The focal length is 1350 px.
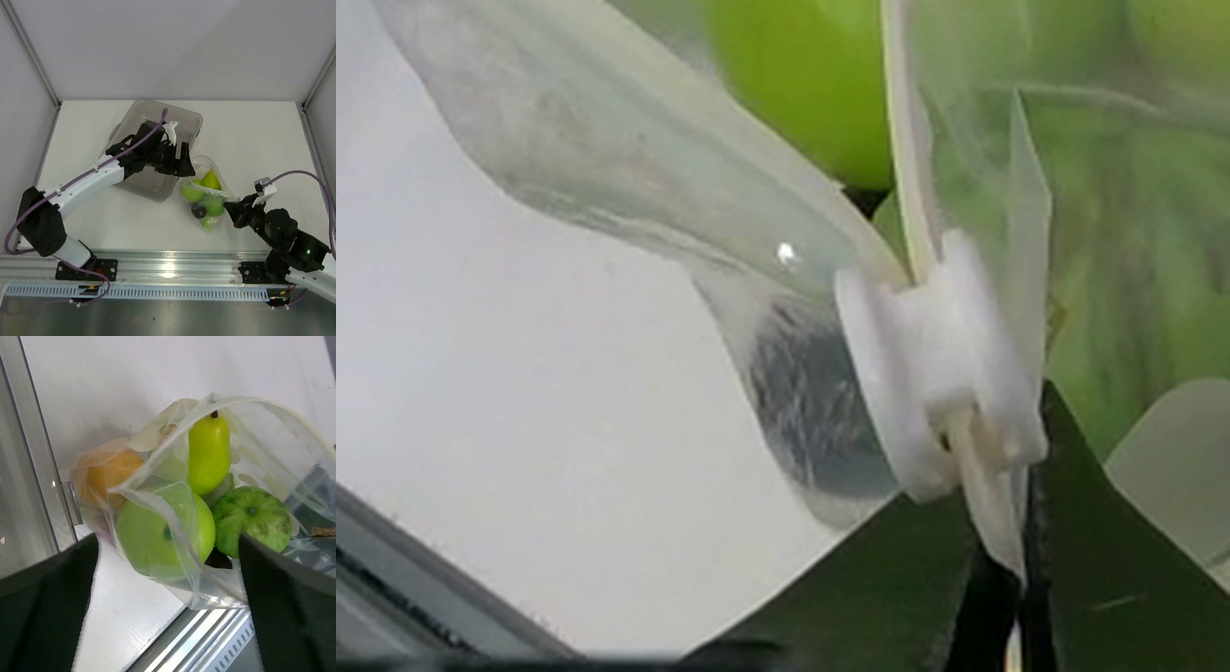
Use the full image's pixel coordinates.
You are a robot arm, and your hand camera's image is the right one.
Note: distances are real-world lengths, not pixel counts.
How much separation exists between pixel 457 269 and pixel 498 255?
0.72 inches

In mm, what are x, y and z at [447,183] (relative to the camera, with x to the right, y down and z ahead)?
(-117, -54, 502)

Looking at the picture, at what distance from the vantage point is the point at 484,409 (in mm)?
452

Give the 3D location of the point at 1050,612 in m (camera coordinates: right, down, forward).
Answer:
(0.017, 0.018, 0.085)

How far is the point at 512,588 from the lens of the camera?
419mm

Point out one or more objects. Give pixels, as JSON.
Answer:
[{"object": "ribbed green fruit", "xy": [1153, 310]}]

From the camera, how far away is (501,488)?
435 millimetres

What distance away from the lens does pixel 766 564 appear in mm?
370

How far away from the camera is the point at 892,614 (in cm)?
8.6

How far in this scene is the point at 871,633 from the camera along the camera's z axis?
0.271 ft

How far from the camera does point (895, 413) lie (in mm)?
105

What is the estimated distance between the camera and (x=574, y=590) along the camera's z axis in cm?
40.5
